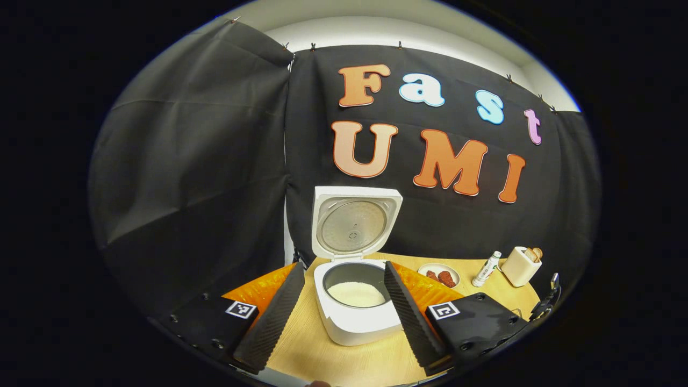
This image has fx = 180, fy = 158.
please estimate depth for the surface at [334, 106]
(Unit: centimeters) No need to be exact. 72 centimeters
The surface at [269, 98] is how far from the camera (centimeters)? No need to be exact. 65 centimeters
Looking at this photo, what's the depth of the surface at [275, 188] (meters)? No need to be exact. 0.89 meters
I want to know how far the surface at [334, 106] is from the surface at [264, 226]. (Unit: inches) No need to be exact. 31 inches
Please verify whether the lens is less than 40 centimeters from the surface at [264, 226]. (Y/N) N
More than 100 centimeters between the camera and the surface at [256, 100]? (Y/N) N
